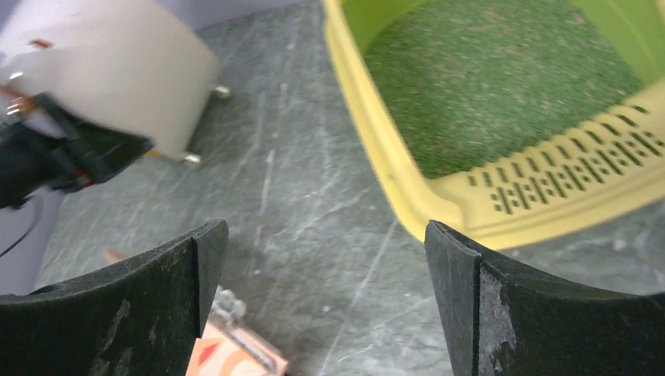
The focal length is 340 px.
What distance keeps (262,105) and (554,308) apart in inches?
20.79

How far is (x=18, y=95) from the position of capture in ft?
1.110

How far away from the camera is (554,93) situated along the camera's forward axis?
1.135 feet

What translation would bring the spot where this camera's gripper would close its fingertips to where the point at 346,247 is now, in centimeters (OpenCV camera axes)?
(1.5, 5.6, 26.4)

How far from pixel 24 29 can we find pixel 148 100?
5.33 inches

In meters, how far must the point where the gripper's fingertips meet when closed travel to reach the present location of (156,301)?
0.073

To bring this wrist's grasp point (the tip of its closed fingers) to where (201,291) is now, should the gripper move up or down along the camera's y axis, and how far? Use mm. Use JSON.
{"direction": "down", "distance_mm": 19}

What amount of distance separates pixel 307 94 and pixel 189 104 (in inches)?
6.64

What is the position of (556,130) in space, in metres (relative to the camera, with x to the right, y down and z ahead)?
(0.215, -0.055, 0.333)

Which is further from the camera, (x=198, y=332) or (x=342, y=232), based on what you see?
(x=342, y=232)

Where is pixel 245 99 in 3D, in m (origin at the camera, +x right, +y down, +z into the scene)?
(-0.153, -0.144, 0.560)

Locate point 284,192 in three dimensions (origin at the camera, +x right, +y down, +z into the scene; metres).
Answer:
(-0.076, 0.008, 0.474)

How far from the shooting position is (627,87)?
0.328 meters

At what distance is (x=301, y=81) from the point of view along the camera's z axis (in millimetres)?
522

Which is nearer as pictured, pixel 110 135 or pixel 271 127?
pixel 110 135

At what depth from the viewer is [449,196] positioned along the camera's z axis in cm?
28.6

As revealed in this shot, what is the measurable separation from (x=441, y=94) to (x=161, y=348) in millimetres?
379

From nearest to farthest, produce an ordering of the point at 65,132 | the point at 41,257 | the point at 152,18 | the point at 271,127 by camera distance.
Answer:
1. the point at 65,132
2. the point at 152,18
3. the point at 271,127
4. the point at 41,257

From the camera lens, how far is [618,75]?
0.334 m

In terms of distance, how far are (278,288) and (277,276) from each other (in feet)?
0.052

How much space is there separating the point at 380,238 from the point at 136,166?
488 mm

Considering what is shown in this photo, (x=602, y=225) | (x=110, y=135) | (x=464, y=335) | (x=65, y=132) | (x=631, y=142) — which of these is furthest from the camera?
(x=110, y=135)

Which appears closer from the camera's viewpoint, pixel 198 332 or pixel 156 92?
pixel 198 332

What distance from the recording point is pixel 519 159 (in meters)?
0.285

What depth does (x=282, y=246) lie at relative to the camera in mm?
449

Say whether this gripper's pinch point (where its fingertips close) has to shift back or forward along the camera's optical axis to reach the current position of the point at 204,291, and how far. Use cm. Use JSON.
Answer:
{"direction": "back", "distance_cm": 2.5}

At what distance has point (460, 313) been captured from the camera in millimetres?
106
